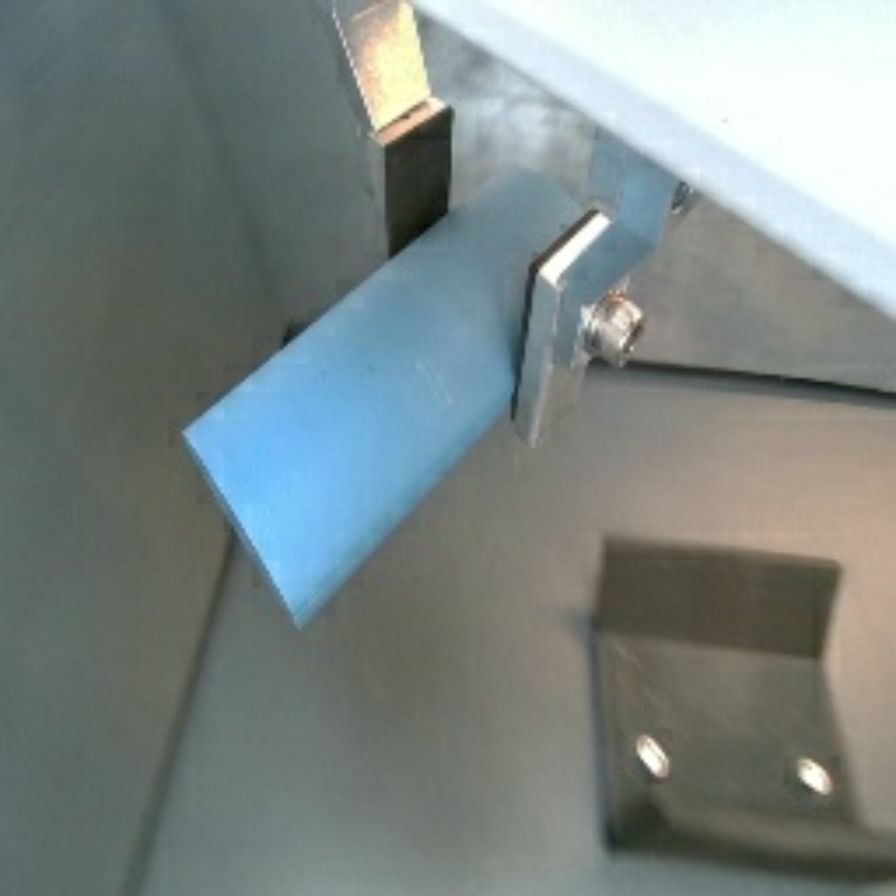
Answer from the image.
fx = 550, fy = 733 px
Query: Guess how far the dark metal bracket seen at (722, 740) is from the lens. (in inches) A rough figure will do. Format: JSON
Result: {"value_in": 10}
